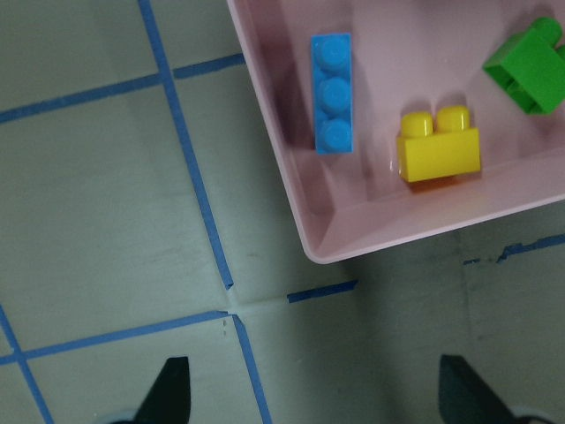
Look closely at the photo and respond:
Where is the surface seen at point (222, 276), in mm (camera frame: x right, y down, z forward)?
(-64, 64, 416)

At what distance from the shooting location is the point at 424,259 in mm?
414

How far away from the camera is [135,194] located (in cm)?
39.4

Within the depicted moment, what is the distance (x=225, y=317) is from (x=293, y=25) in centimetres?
29.0

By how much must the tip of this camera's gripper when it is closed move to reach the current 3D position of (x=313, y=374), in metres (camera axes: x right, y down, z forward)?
(0.019, 0.118, 0.285)

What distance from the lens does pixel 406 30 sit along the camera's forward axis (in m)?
0.358

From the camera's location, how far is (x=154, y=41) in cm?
35.9

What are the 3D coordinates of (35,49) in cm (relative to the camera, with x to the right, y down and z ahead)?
(-22.0, -14.5, 35.9)

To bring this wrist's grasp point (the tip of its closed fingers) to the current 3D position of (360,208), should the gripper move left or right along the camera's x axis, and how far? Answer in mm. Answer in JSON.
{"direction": "right", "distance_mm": 59}

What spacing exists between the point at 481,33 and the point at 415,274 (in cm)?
23.2

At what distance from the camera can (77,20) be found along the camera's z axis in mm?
354

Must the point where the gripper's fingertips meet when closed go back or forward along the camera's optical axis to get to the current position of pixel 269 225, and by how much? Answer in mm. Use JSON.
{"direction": "forward", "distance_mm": 243}

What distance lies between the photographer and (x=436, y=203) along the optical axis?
1.135ft

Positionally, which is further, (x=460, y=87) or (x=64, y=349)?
(x=64, y=349)

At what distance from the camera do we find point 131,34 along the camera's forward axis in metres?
0.357

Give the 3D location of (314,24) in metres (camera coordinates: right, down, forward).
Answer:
(0.026, -0.164, 0.355)

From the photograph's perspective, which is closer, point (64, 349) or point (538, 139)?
point (538, 139)

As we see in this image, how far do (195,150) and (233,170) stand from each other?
0.130 feet

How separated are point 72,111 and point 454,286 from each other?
40.8 centimetres

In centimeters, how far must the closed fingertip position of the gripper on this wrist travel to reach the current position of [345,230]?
19.4

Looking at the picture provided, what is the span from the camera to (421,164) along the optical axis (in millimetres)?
356

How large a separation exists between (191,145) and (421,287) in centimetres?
27.0

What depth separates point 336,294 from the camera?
42.2 cm

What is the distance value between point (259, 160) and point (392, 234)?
14.6cm

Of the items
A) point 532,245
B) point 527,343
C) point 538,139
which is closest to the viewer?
point 538,139

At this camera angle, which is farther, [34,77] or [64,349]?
[64,349]

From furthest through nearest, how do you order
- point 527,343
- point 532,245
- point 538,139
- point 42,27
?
point 527,343 > point 532,245 > point 538,139 > point 42,27
